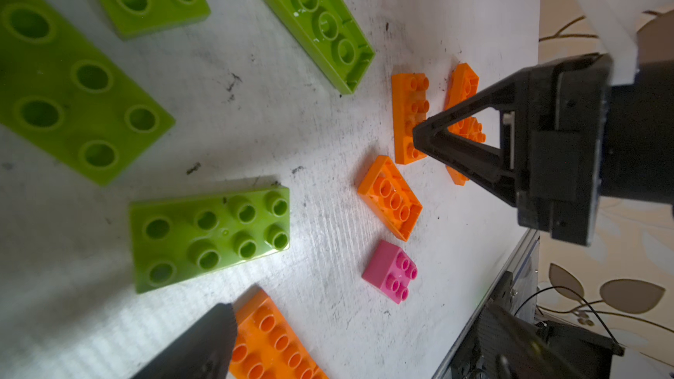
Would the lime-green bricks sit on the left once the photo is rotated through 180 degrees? no
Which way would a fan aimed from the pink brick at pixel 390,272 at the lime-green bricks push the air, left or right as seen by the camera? left
